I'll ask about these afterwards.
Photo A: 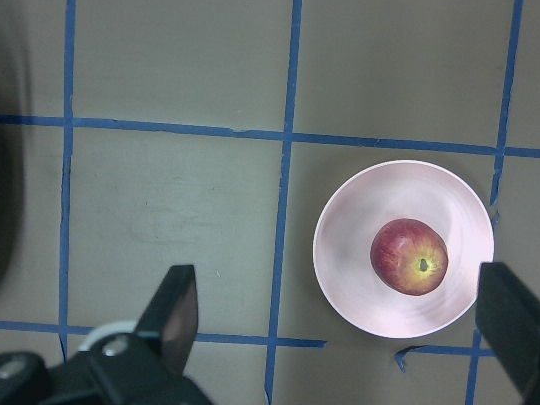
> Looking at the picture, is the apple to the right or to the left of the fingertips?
right
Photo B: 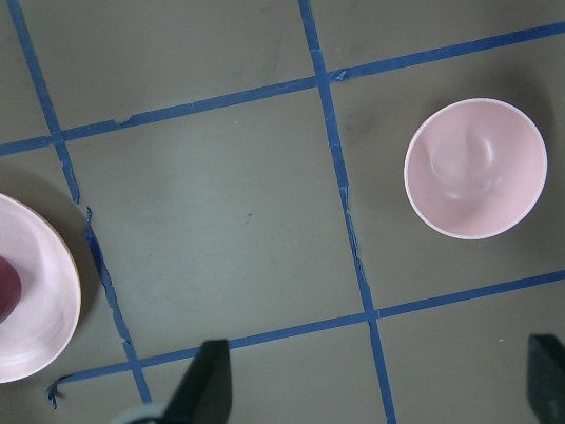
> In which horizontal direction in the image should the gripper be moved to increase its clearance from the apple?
right
